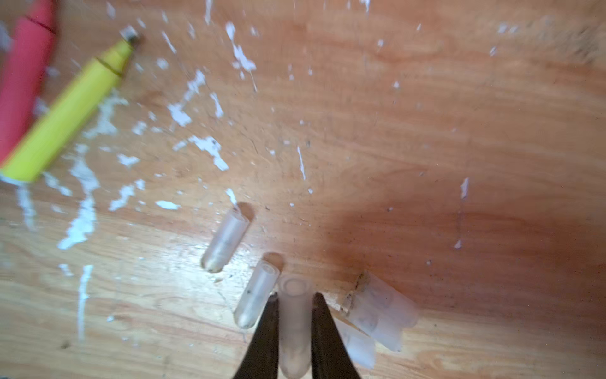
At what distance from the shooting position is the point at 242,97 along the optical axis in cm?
14.2

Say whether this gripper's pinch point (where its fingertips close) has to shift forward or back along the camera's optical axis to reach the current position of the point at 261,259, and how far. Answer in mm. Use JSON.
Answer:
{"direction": "forward", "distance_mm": 48}

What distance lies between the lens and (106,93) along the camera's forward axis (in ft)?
0.472

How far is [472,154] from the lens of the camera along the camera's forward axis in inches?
5.25

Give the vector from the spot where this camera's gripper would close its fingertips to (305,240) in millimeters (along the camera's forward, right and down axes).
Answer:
(45, 7, -15)

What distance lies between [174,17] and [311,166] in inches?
5.24

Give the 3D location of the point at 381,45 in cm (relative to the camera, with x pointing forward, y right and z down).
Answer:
(13.6, 5.5, -8.3)

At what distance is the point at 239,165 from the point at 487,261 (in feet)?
0.551

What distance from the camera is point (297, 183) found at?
0.140 m

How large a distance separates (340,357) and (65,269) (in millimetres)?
197

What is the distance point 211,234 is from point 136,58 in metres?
0.125

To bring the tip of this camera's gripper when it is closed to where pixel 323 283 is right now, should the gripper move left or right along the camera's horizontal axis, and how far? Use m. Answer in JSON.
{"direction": "right", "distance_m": 0.019}

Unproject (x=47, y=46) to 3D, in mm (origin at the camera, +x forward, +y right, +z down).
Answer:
(144, -169, -87)

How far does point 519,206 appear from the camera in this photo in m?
0.132

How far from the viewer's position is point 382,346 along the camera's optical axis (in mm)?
136

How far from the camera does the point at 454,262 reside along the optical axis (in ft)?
0.440

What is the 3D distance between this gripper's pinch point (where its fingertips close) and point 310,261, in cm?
4.6

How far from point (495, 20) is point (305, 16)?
0.118m

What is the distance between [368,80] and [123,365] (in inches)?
9.71

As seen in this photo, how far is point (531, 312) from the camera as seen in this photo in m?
0.131

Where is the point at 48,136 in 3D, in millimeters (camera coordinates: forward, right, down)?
(139, -162, -29)

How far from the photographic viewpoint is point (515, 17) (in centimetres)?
13.1
